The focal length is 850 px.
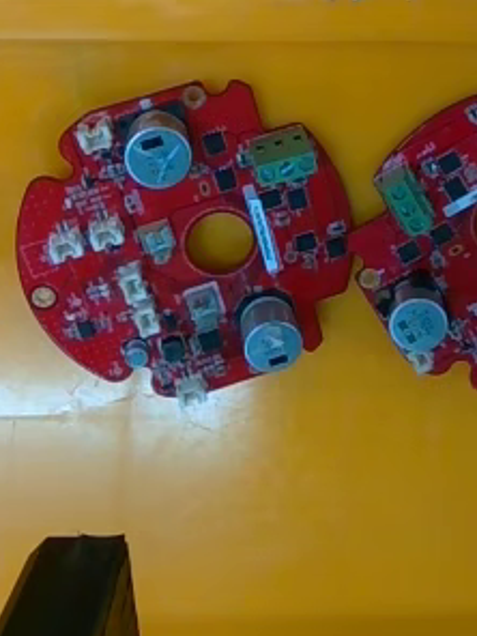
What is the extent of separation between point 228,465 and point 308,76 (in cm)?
13.5

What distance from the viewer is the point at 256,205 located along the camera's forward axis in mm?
232

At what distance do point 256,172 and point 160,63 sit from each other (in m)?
0.04

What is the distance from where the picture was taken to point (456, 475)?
0.957 ft

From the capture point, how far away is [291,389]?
274 mm

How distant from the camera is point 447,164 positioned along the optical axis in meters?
0.22

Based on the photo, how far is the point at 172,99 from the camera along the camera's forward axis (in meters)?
0.22

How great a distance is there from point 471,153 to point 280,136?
0.05m

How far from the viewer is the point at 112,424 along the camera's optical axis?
284mm

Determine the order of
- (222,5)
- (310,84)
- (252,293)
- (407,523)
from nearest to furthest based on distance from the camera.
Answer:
(222,5) < (310,84) < (252,293) < (407,523)

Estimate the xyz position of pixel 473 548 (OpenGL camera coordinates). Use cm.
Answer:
(8.4, -8.1, -31.1)

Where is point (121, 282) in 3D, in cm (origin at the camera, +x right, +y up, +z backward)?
(-3.2, 1.0, -23.7)

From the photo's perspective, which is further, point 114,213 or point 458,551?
point 458,551

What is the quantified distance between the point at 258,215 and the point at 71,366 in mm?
80

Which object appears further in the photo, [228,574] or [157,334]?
[228,574]

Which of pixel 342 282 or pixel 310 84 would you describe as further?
pixel 342 282

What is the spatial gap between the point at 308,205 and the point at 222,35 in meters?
0.09

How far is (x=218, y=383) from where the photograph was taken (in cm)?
25.8

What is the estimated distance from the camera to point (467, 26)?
14.5cm

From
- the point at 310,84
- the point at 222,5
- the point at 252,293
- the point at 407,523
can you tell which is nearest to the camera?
the point at 222,5

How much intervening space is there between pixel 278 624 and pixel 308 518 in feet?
0.17

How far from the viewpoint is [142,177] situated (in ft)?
0.68

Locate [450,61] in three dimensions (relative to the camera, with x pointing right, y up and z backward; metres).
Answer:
(0.056, 0.067, -0.212)
